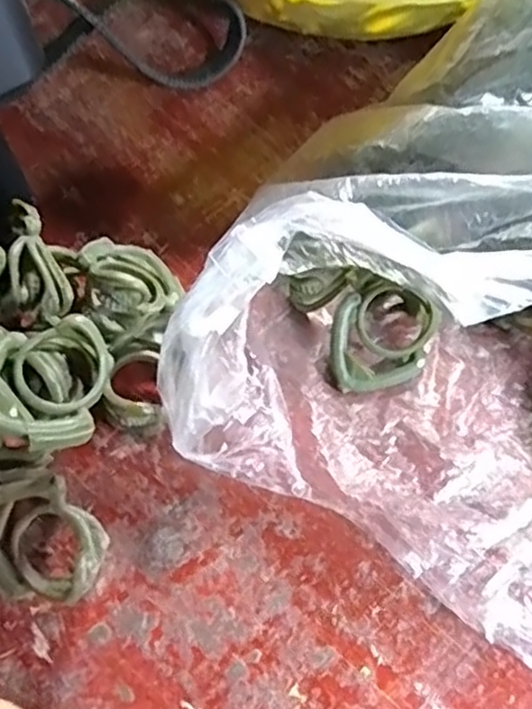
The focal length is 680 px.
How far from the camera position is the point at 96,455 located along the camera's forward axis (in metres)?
0.201

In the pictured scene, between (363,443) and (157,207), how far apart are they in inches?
4.24

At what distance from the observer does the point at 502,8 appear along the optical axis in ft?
0.629

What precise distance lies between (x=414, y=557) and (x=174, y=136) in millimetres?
166

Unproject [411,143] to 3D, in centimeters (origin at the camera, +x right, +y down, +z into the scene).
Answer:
(4.2, -6.1, 20.0)

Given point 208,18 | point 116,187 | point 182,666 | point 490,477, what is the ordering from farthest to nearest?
point 208,18
point 116,187
point 490,477
point 182,666

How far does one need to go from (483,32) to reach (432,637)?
0.167m

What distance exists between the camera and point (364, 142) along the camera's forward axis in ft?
0.684

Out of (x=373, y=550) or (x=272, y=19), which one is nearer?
(x=373, y=550)

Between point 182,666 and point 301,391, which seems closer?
point 182,666

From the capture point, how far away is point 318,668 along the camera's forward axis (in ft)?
0.584

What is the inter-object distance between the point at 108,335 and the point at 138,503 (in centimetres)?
5.0

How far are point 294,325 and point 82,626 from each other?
0.357ft

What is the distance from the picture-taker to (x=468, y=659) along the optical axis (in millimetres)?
180

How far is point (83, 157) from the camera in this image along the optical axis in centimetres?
24.6

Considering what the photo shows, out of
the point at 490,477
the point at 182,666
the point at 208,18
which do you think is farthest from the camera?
the point at 208,18

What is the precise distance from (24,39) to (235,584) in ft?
0.512

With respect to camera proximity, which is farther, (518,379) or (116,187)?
(116,187)

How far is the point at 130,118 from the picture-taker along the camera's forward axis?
25.3 centimetres

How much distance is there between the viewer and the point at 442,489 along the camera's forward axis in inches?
7.80

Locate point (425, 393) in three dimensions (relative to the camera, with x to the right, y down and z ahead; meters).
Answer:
(0.049, 0.012, 0.210)

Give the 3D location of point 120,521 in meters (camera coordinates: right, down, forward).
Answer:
(-0.042, 0.048, 0.193)

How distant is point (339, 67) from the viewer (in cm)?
26.5
